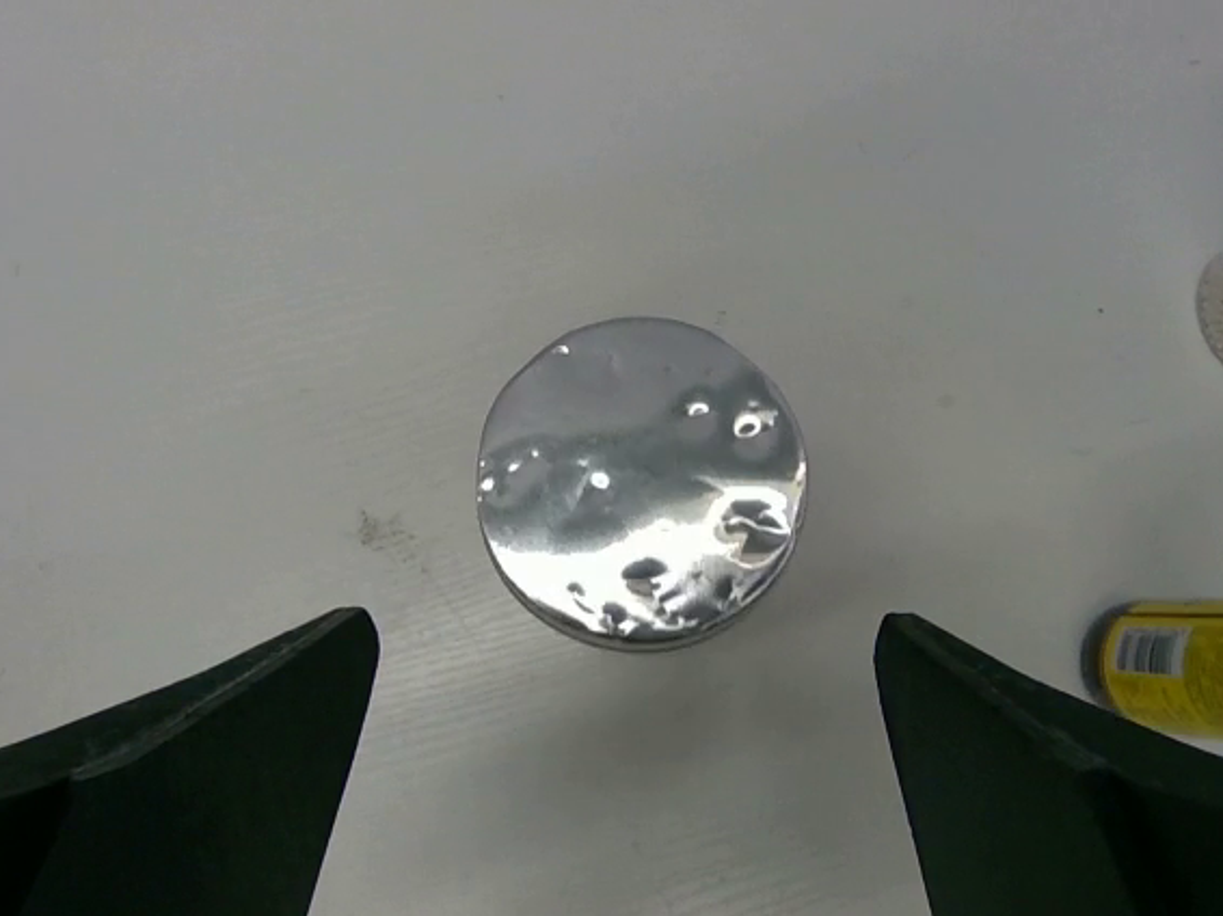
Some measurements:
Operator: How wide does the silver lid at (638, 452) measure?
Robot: About 55 mm
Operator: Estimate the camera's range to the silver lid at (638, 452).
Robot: About 143 mm
